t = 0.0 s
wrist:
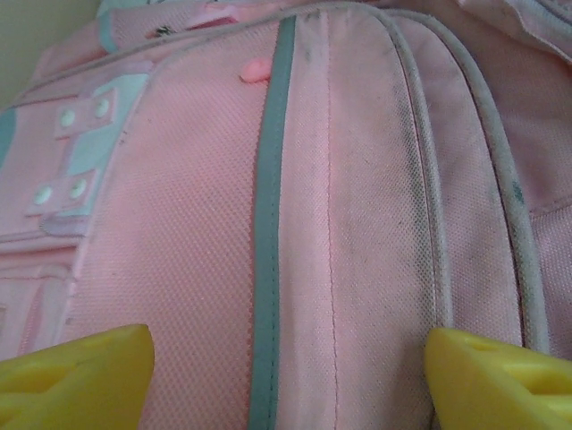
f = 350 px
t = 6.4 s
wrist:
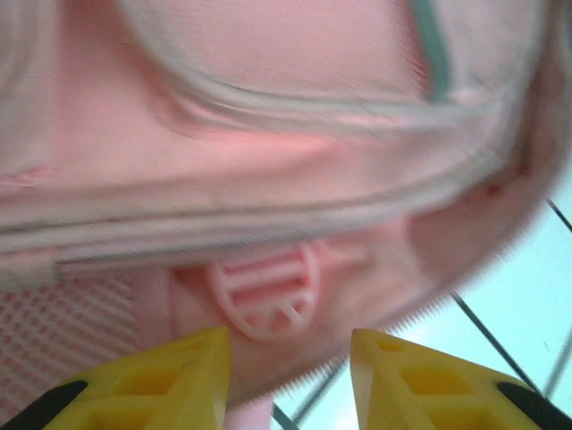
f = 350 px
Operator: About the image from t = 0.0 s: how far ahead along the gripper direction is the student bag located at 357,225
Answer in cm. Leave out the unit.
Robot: 3
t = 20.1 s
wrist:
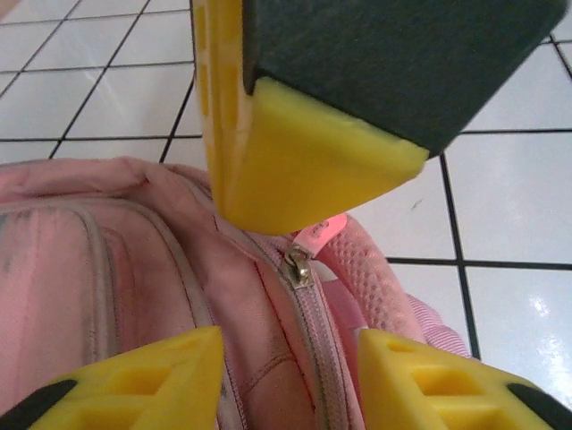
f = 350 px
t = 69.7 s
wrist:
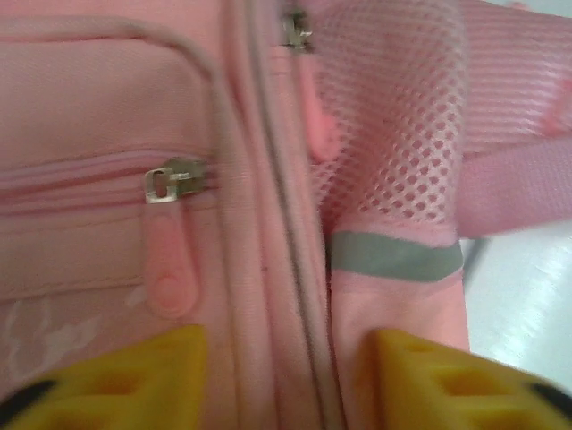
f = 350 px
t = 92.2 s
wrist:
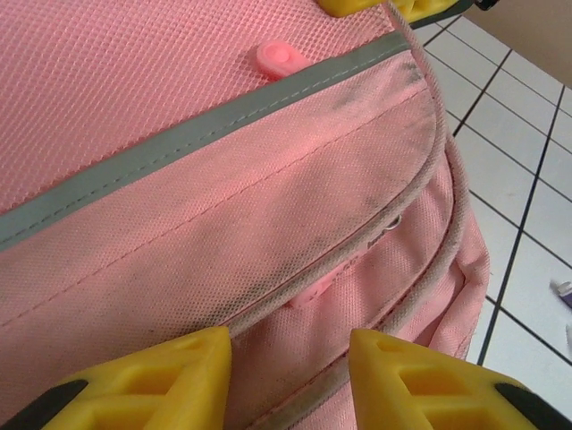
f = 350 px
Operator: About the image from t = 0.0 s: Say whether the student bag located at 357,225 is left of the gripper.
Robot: no
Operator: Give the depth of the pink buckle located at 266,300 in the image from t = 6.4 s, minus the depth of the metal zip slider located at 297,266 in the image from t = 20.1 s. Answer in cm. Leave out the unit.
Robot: -2
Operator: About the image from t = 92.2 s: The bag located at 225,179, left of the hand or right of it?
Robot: left
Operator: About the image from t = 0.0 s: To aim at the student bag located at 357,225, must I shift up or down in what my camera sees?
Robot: up
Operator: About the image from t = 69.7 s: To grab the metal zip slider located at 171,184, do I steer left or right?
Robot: left
